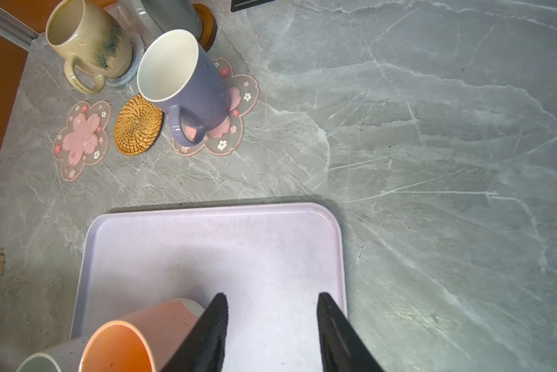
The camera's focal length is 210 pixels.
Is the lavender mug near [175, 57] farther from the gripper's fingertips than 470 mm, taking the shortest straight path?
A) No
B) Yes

A)

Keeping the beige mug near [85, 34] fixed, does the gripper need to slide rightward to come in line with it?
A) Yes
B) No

B)

